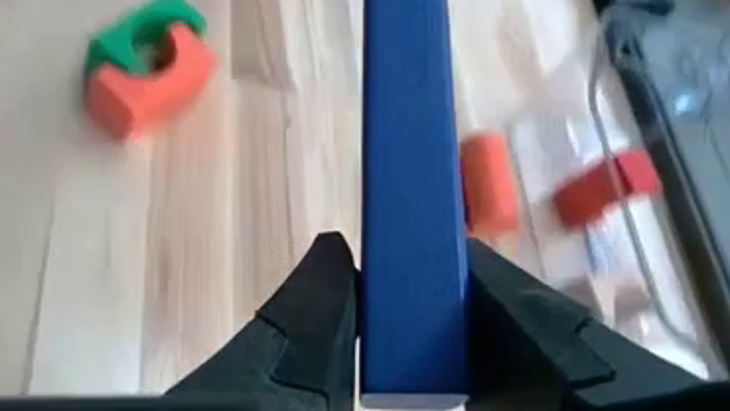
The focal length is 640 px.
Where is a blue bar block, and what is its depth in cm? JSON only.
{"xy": [415, 358], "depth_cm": 8.6}
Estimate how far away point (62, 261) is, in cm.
29.0
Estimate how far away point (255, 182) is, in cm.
35.5
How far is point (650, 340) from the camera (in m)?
0.427
